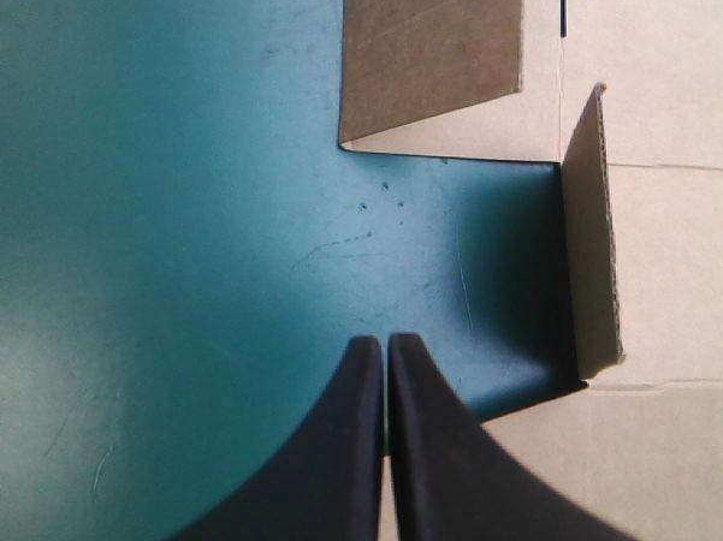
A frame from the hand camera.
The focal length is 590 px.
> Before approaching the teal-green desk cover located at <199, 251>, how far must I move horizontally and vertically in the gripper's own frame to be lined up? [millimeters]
Move 77 millimeters to the left and 29 millimeters down.
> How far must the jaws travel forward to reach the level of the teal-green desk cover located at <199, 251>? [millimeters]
131 millimeters in the pointing direction.
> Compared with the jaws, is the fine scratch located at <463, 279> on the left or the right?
My answer: right.
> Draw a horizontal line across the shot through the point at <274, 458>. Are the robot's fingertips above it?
Yes.
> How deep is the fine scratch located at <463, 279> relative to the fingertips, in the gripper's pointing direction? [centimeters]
That'd be 14.1 centimeters.
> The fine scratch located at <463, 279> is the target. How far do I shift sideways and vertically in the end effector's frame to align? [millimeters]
The alignment correction needed for the fine scratch located at <463, 279> in the gripper's own frame is 38 millimeters to the right and 47 millimeters down.
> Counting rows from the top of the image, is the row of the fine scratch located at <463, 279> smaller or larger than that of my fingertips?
The row number is smaller for the fine scratch located at <463, 279>.
